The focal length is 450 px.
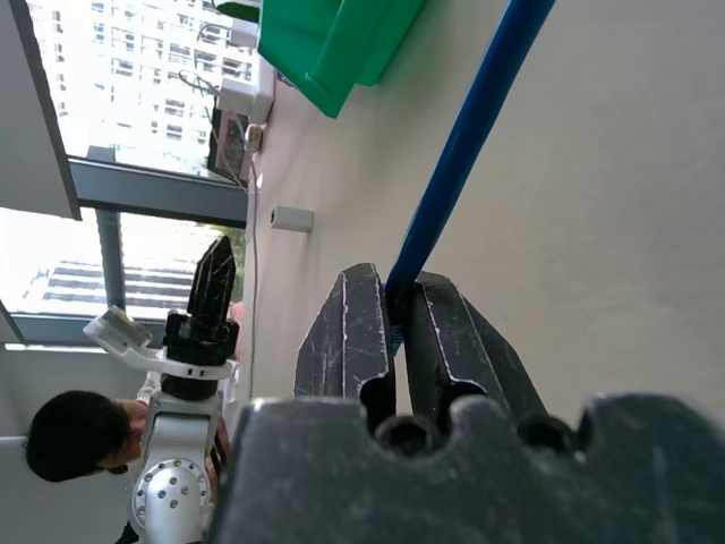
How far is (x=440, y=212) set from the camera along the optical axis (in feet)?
0.281

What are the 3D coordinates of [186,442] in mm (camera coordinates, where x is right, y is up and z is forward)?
(-171, -172, 446)

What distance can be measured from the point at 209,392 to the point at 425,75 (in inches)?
14.79

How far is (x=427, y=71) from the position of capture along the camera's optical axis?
239 millimetres

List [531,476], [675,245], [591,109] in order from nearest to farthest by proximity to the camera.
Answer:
[531,476]
[675,245]
[591,109]

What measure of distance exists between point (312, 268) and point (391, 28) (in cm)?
20.6

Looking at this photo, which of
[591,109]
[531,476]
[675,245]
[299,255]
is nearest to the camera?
[531,476]

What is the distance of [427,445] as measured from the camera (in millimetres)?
64

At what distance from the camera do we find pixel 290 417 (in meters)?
0.060

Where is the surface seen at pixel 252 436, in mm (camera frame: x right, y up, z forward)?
(-13, -21, 57)

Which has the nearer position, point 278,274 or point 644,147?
point 644,147

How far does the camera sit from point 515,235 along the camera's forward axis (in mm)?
164

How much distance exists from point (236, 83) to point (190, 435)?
0.496m

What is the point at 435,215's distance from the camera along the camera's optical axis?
86 millimetres

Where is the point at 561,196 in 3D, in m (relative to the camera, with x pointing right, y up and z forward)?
(0.067, 0.024, 0.145)

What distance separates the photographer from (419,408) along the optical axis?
7.8cm

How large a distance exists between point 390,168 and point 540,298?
0.146 metres

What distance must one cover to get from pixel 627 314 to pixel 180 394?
432 millimetres

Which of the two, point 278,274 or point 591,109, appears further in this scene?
point 278,274

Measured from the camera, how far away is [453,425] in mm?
62

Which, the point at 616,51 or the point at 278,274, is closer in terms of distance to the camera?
the point at 616,51

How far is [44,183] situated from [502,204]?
140.1 cm

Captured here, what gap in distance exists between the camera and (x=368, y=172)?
0.302 metres
